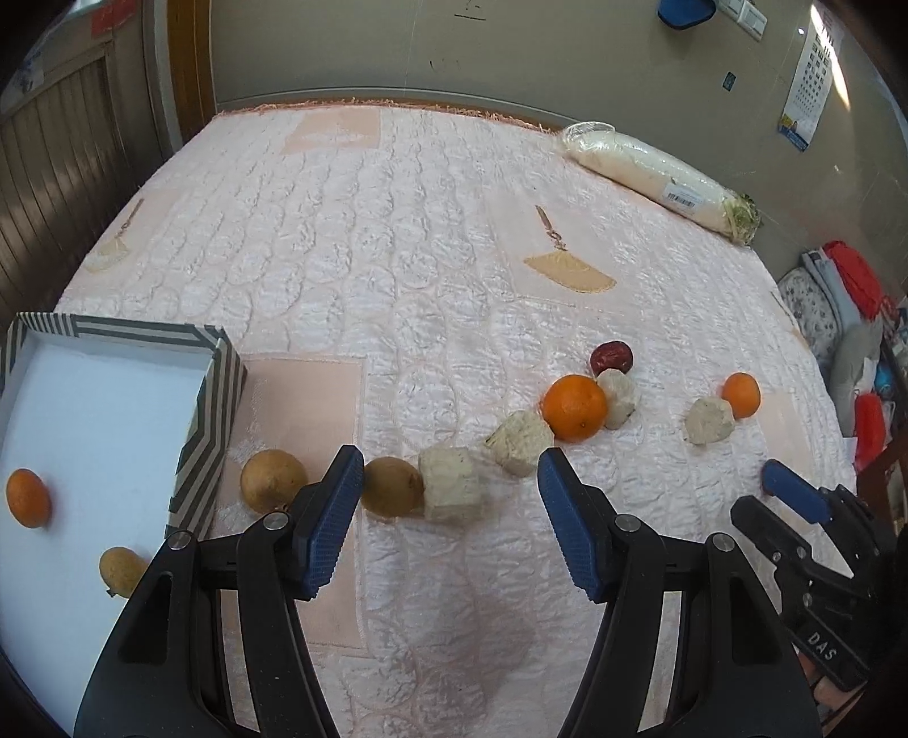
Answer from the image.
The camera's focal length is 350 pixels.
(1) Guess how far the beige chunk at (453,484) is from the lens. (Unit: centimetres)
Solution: ~13.6 centimetres.
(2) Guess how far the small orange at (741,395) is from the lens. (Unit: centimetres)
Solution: ~18.6 centimetres.
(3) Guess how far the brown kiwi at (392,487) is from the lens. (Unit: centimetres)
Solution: ~12.4 centimetres.
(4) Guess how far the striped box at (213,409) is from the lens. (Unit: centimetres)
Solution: ~11.8 centimetres.
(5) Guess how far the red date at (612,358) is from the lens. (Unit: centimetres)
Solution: ~18.3 centimetres.
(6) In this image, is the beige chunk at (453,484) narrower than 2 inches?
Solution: Yes.
